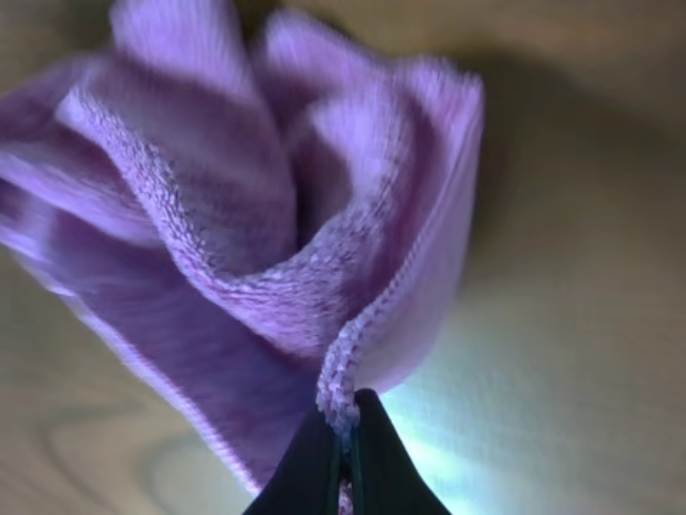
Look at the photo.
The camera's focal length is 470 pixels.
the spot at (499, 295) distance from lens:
20 cm
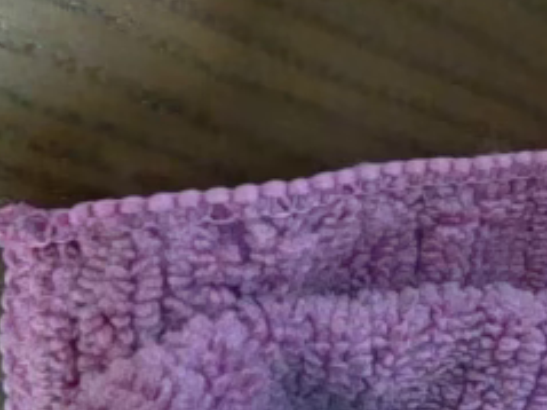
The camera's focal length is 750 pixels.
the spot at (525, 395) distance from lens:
9 cm
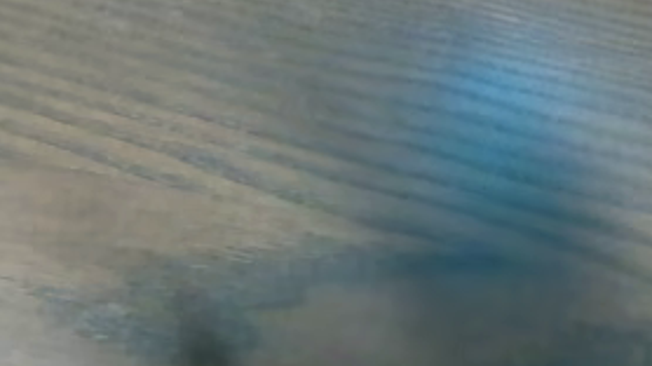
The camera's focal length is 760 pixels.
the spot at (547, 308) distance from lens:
20 cm
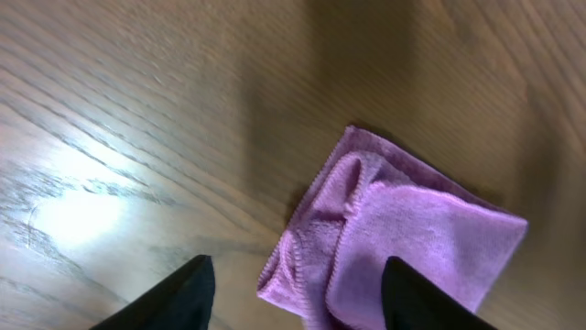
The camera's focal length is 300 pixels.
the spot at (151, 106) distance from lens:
16 cm
